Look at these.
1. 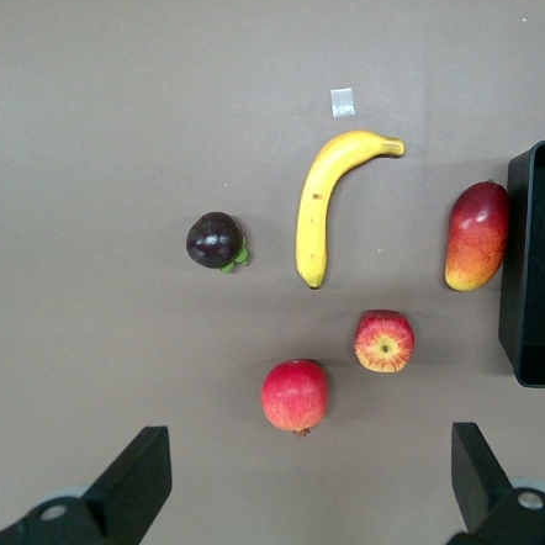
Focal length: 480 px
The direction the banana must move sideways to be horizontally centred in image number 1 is left.
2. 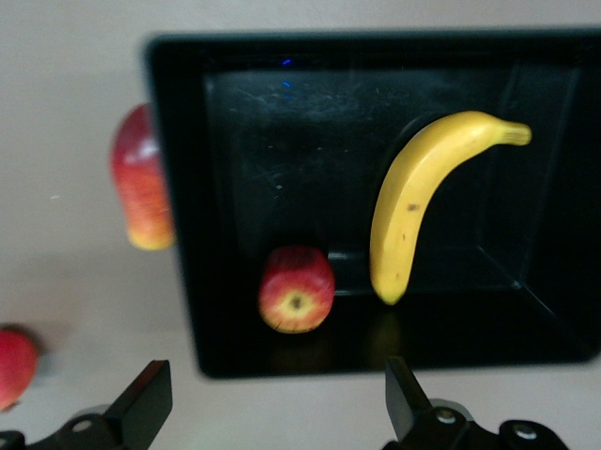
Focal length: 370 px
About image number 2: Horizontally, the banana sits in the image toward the right.
